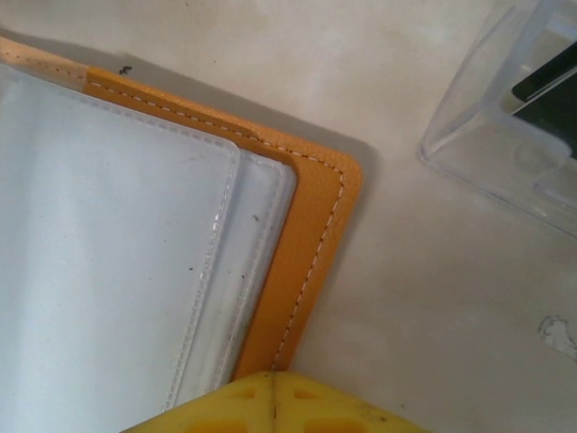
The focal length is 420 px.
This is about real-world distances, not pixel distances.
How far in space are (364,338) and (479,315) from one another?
0.95 inches

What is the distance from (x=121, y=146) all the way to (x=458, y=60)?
6.7 cm

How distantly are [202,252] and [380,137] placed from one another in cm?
4.2

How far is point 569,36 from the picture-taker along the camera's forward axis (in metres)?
0.080

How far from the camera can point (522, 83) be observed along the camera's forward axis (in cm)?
7.7

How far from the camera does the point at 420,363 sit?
3.51 inches

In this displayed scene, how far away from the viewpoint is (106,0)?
0.089 meters

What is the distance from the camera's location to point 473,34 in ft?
0.266

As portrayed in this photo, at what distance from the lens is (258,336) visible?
0.085m

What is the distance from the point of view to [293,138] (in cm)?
8.0

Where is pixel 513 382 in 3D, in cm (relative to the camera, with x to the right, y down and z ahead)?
(4.7, 3.5, 8.7)

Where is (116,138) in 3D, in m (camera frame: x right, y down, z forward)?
(-0.033, -0.015, 0.081)

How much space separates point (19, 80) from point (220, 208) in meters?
0.048

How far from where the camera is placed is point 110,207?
8.2 centimetres
